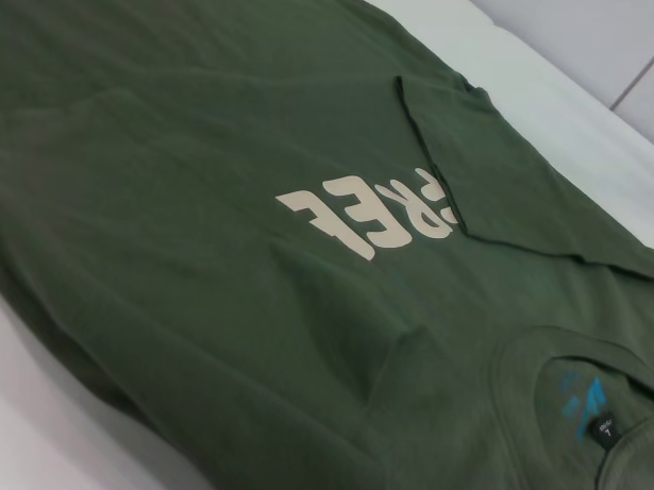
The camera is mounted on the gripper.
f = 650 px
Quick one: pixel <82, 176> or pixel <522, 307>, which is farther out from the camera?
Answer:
pixel <522, 307>
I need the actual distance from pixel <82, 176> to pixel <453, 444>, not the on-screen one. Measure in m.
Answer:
0.185
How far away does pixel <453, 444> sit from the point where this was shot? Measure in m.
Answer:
0.259
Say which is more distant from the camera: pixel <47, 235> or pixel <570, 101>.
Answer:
pixel <570, 101>
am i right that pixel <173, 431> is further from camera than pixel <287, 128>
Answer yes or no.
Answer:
no
